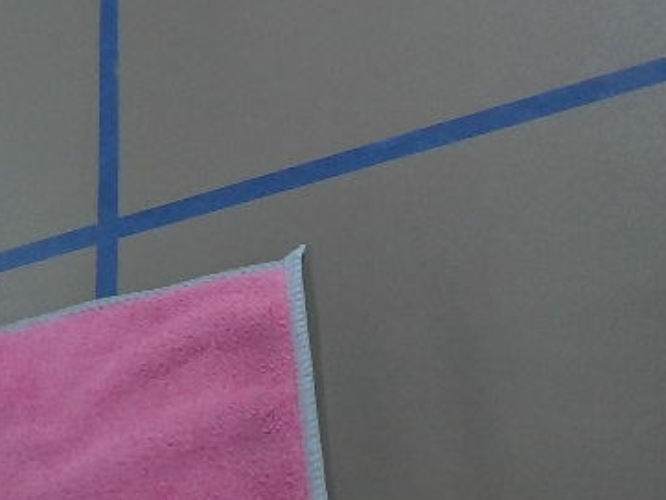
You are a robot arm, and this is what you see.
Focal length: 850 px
The spot at pixel <608, 271> lies at roughly 280 mm from the camera.
The spot at pixel <659, 63> sits 305 mm from the camera.
Seen from the camera, the spot at pixel <264, 326> lies at a depth of 316 mm.
The distance from the spot at pixel <354, 147> to the spot at pixel <137, 401> is 129 mm.
